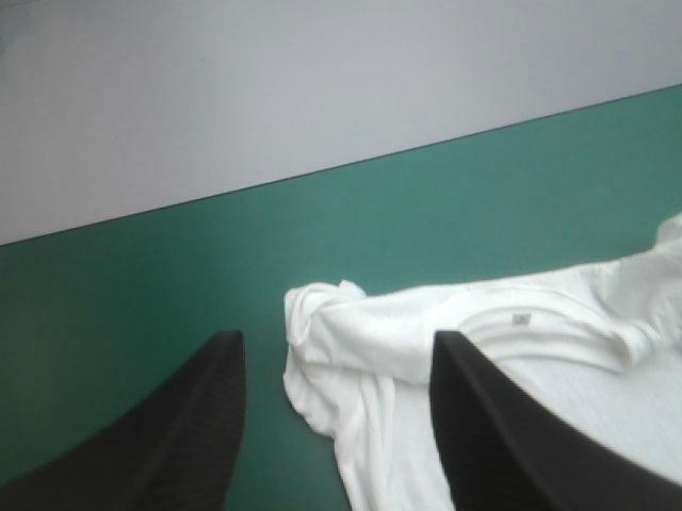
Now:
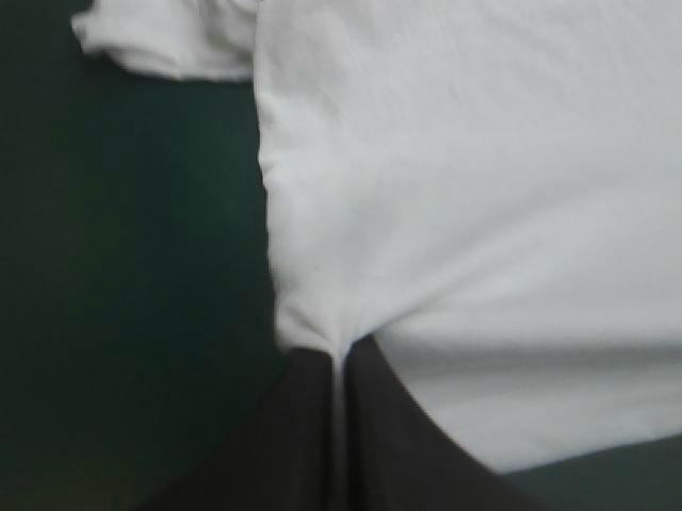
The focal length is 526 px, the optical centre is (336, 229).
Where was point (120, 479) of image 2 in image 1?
out of view
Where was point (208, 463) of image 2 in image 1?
on the gripper
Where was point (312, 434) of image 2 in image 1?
on the gripper
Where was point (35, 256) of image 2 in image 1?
out of view
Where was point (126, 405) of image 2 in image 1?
out of view
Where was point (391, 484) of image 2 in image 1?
on the gripper
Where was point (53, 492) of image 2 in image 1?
out of view
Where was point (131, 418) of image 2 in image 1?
out of view
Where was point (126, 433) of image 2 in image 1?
out of view
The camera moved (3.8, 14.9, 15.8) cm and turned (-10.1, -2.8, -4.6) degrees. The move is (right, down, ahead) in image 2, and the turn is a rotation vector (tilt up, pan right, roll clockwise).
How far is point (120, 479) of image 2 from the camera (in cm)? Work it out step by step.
In image 1: out of view, so can't triangulate
Estimated depth ≈ 21.5 cm
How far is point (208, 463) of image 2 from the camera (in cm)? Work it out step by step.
In image 1: it moves with the camera, so can't triangulate
Estimated depth ≈ 6.8 cm
